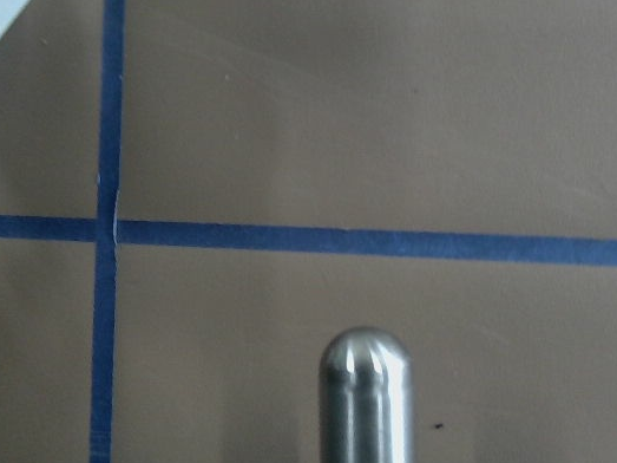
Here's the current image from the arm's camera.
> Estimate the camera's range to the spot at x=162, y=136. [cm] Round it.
About 23 cm.
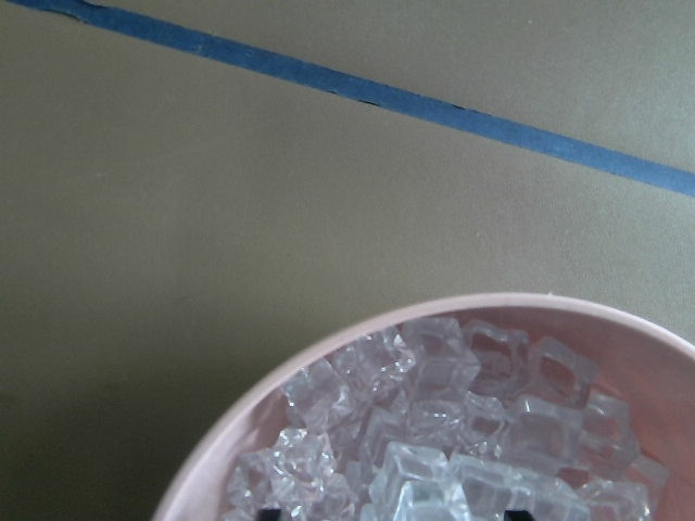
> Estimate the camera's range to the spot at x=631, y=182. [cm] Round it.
About 23 cm.
